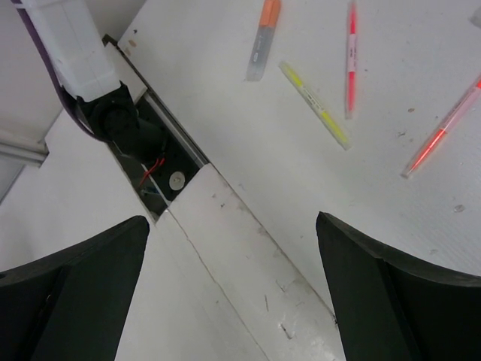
How far is the fingertip position from the orange cap near (269, 20)?
35.1 cm

How far is the fingertip position from the marker near (263, 40)?
33.7 cm

How far is the fingertip position from the yellow highlighter near (333, 127)?
24.0 cm

